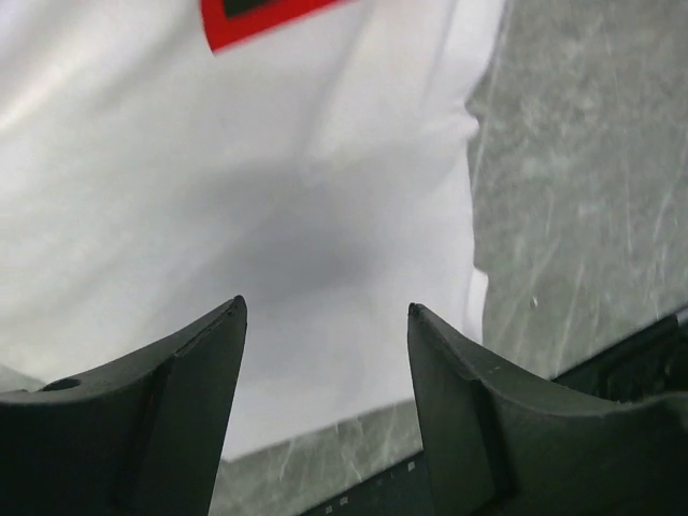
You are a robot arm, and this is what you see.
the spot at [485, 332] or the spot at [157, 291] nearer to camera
the spot at [157, 291]
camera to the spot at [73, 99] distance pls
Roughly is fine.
approx. 17 cm
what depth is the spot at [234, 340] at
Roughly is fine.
approx. 13 cm
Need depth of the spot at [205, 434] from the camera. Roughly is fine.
approx. 11 cm
